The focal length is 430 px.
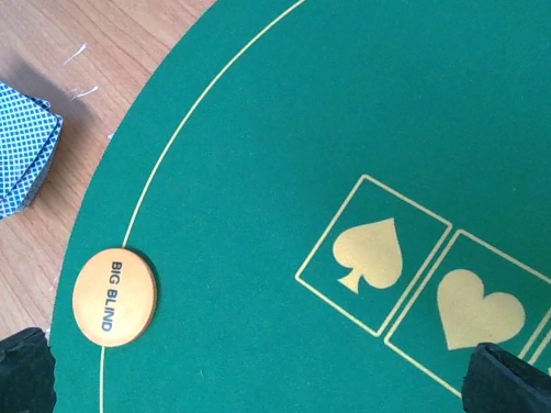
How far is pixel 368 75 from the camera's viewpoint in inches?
7.90

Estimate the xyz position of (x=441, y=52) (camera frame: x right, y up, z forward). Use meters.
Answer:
(0.074, 0.068, 0.193)

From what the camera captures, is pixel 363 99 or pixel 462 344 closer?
pixel 462 344

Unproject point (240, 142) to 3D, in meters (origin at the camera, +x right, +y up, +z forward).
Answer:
(-0.017, 0.032, 0.213)

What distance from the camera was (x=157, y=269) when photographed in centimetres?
21.2

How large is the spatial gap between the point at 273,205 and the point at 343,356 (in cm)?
7.2

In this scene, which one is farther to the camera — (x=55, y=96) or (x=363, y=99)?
(x=55, y=96)

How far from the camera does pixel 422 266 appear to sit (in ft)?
0.582

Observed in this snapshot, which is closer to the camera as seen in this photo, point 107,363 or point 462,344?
point 462,344

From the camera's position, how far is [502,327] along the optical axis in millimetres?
165

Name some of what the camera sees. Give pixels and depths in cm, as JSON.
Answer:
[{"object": "Big Blind button", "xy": [115, 296], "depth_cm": 21.1}, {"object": "poker mat", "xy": [345, 90], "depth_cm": 20.2}]

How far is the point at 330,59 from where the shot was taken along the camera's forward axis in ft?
0.681

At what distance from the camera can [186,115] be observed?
0.739ft

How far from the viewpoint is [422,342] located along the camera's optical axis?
0.172 metres

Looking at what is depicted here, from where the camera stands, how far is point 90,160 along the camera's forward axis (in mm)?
241

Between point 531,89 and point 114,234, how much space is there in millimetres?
205

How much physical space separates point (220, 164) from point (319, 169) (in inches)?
1.99

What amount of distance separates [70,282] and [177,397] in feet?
0.279
